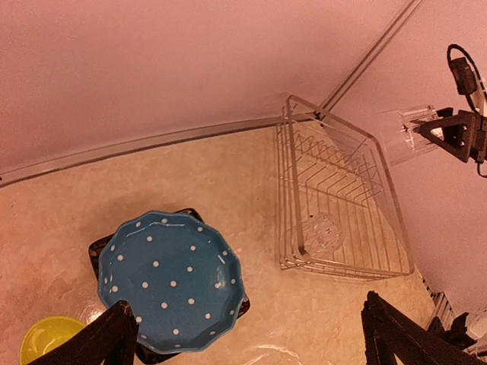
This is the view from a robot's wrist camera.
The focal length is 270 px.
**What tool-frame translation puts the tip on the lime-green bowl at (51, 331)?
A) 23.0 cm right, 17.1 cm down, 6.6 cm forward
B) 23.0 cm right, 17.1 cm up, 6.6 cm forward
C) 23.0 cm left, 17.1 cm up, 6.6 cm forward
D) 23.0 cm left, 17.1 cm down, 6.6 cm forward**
D

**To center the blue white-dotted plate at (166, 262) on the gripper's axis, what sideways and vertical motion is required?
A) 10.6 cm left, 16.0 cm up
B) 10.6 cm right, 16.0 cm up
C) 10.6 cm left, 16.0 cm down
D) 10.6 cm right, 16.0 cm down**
C

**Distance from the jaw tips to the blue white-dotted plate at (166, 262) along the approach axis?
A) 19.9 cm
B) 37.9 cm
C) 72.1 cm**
A

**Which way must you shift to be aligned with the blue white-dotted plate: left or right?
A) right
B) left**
B

